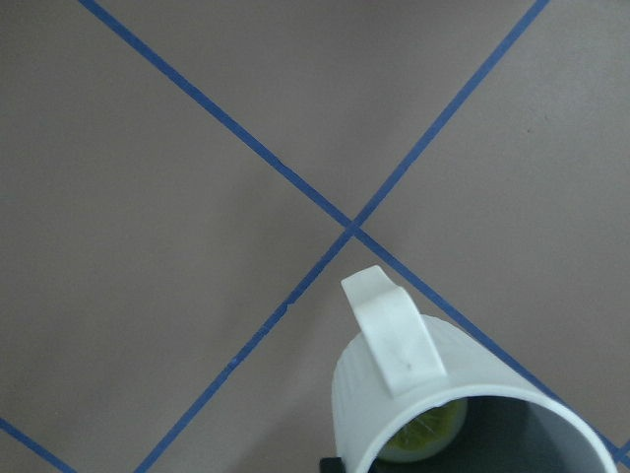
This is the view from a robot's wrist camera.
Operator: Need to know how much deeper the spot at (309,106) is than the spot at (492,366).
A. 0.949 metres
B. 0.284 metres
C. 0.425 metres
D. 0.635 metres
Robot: B.
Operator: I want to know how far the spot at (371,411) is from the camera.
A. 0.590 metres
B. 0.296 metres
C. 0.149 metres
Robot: C.
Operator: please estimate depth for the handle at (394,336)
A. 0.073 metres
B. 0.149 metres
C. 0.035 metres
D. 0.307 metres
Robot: B.
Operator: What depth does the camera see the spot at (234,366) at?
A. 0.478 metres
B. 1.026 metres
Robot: A.
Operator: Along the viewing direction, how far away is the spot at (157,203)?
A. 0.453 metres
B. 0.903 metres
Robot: A.
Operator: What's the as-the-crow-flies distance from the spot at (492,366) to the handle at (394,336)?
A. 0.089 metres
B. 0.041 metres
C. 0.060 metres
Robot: B.
